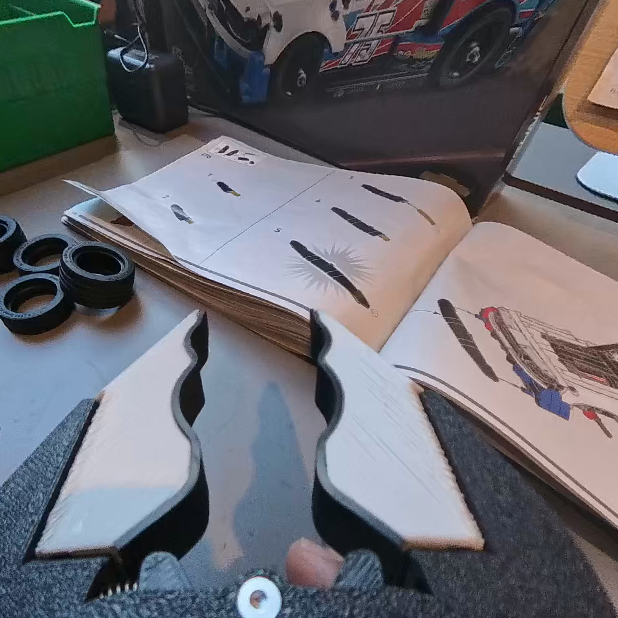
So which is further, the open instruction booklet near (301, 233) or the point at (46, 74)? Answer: The point at (46, 74), it's more distant.
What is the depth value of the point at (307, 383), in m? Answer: Approximately 0.218m.
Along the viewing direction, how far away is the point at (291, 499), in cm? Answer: Estimated at 17.0cm.
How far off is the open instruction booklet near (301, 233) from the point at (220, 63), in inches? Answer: I'd say 10.5in.
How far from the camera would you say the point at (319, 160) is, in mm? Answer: The point at (319, 160) sits about 411mm away.
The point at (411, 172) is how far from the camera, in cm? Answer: I'd say 36.1cm.
